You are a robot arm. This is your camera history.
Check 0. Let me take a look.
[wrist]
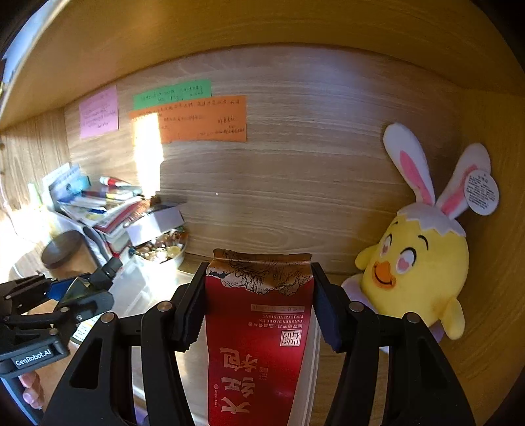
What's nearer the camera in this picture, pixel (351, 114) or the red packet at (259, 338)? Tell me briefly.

The red packet at (259, 338), I think.

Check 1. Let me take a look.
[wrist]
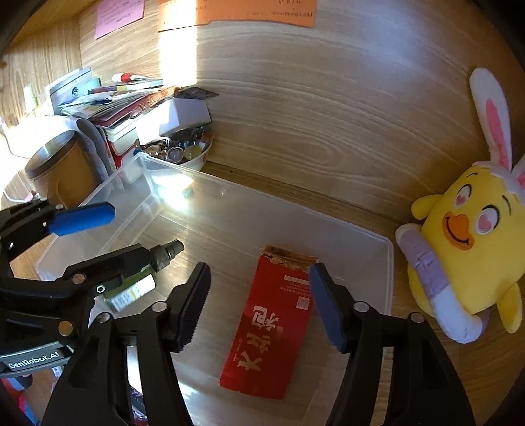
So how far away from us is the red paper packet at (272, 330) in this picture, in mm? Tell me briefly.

145 mm, roughly.

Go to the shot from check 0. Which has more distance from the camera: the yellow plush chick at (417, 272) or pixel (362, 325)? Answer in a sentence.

The yellow plush chick at (417, 272) is further.

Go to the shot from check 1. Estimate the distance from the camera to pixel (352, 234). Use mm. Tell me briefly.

Depth: 145 mm.

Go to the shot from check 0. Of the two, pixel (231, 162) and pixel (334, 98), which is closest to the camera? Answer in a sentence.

The nearer one is pixel (334, 98).

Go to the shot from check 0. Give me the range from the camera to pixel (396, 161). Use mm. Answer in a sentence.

Its depth is about 205 mm.

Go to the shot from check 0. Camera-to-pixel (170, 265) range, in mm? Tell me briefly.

Close to 290 mm.

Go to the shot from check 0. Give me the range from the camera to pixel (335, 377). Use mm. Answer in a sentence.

It's roughly 174 mm from the lens.

